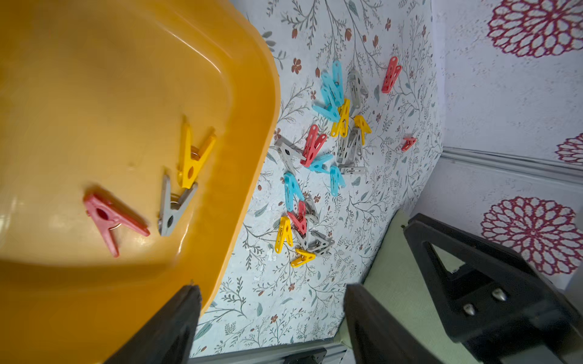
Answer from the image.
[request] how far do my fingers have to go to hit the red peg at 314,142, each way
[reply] 5.4 centimetres right, 0.2 centimetres up and 22.3 centimetres forward from the fingertips.
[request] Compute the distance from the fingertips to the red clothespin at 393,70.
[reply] It measures 43.0 centimetres.
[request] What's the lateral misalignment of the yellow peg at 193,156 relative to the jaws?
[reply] Roughly 8.0 centimetres left.
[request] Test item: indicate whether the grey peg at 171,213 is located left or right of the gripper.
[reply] Confirmed: left.
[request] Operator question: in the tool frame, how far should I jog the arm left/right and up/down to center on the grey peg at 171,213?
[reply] To center the grey peg at 171,213 on the tool axis, the gripper moves 9.9 centimetres left and 2.4 centimetres down.
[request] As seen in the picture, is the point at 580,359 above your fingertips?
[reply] No.
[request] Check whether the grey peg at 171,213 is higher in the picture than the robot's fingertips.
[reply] Yes.
